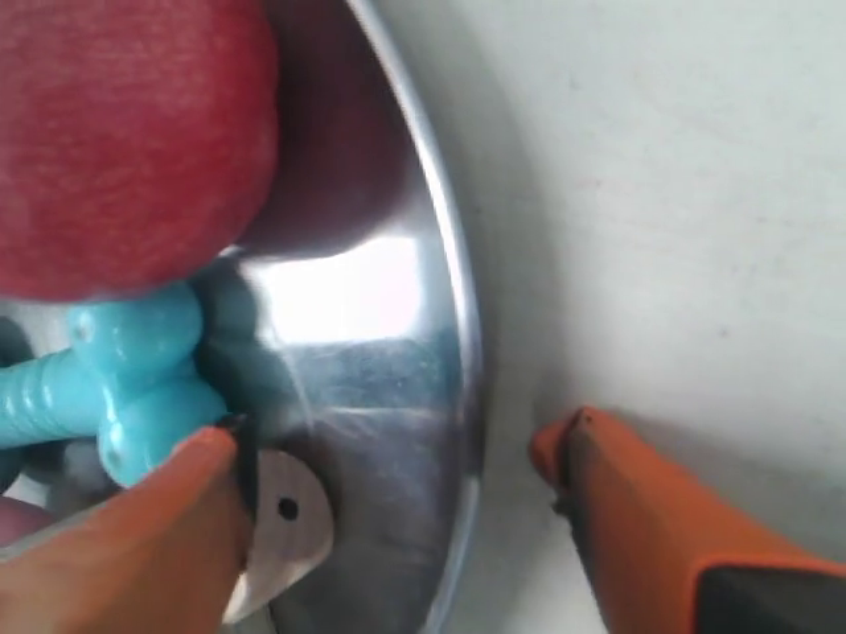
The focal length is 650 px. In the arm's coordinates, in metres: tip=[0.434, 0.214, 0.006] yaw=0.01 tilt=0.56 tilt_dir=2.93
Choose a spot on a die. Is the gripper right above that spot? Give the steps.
Die: pixel (284, 530)
Where the gripper would land: (435, 452)
Error right in the image ≈ -0.024 m
Error up in the image ≈ -0.017 m
Image right, in the arm's axes = (cos(yaw), sin(yaw)) = (cos(0.01), sin(0.01)) = (1.000, 0.010)
Image up, in the arm's axes = (-sin(yaw), cos(yaw)) = (-0.010, 1.000)
Move = error right × image right + error up × image up = -0.024 × (1.000, 0.010) + (-0.017) × (-0.010, 1.000) = (-0.024, -0.017) m
Target = tip + move = (0.434, 0.214) + (-0.024, -0.017) = (0.410, 0.197) m
Distance to move = √((-0.024)² + (-0.017)²) = 0.029 m
Lined up (within 0.02 m)? 0.029 ≥ 0.02, so no
